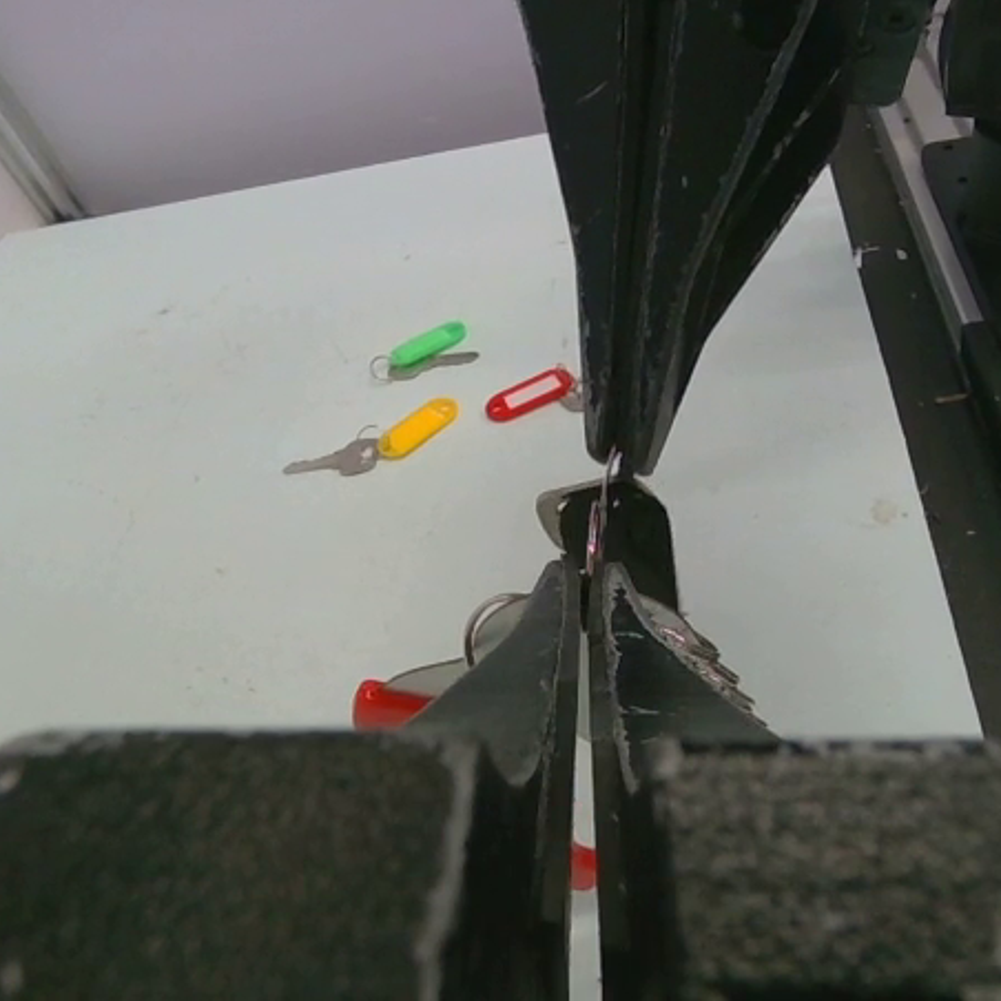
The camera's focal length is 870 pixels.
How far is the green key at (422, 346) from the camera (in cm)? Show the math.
Real size ≈ 4.9 cm
Edge pixels: (389, 362), (466, 326)
Size in the image = √((466 - 389)² + (362 - 326)²) = 85 px
Distance = focal length · real size / size in the image = 870 · 4.9 / 85 = 50.2 cm
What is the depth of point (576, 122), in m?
0.125
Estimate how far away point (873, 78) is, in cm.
15.8
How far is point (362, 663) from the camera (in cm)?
36.3
